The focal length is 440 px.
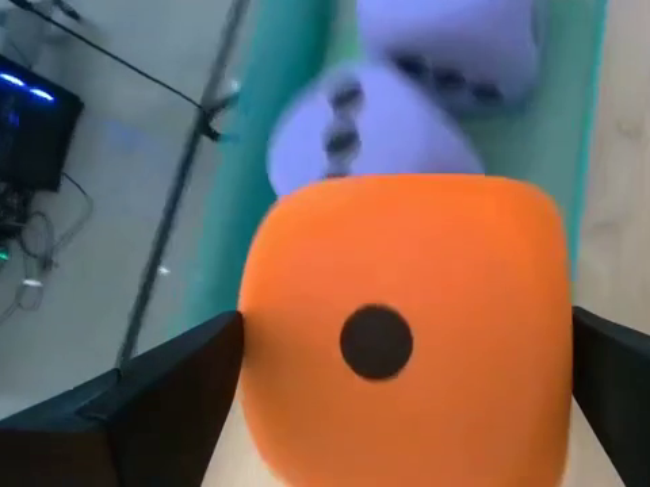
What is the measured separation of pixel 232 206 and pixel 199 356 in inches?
5.96

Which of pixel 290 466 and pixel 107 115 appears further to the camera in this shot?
pixel 107 115

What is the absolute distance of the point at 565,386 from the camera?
3.62 inches

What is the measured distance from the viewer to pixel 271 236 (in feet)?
0.348

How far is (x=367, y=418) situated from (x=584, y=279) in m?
0.150

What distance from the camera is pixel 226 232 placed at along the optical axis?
227mm

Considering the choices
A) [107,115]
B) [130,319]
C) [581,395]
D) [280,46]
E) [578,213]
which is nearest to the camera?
[581,395]

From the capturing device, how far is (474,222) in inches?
3.71

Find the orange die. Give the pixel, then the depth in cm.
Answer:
(404, 365), 9.6 cm

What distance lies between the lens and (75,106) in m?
2.151

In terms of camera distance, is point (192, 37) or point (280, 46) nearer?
point (280, 46)

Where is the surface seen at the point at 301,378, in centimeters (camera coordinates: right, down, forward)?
(-0.5, 3.1, 10.1)

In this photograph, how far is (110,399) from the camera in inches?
2.60

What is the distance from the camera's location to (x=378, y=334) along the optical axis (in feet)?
0.320

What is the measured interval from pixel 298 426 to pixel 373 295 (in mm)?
35

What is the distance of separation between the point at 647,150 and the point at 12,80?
2482 mm

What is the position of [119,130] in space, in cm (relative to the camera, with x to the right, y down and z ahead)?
(-84.6, -46.8, 188.2)

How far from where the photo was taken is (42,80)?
2108 millimetres
